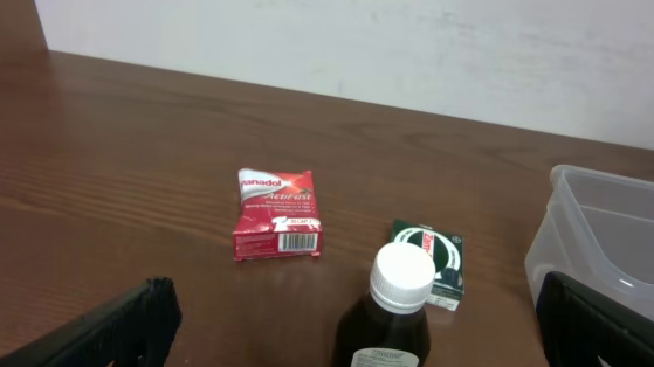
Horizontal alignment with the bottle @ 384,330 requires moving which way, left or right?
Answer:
Right
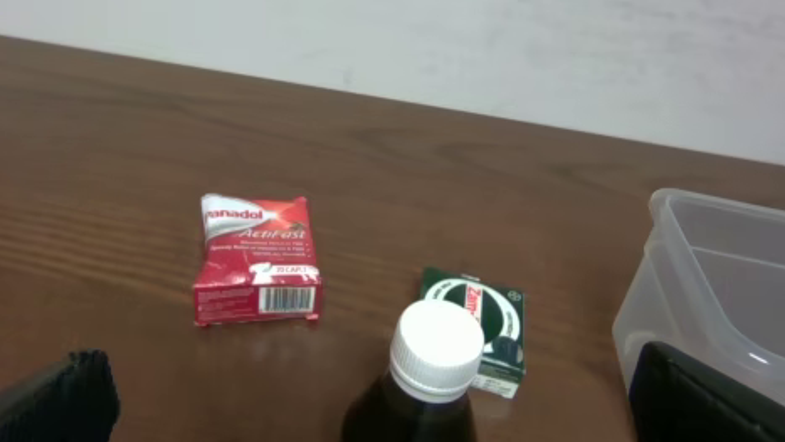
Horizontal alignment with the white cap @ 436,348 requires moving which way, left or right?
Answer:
Right
